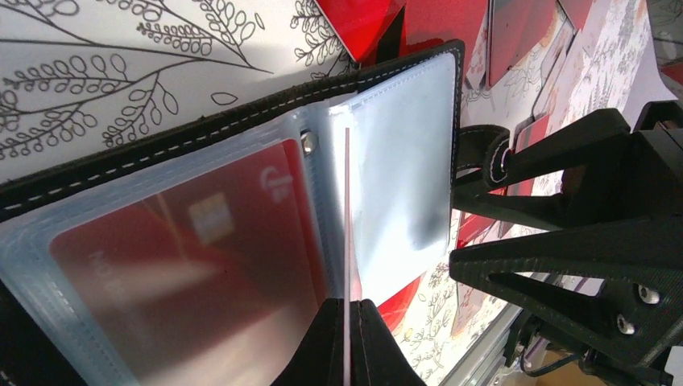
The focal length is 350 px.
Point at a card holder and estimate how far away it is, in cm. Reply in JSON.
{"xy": [171, 237], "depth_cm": 7.5}
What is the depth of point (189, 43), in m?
0.073
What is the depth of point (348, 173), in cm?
10.4
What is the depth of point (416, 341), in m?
0.217
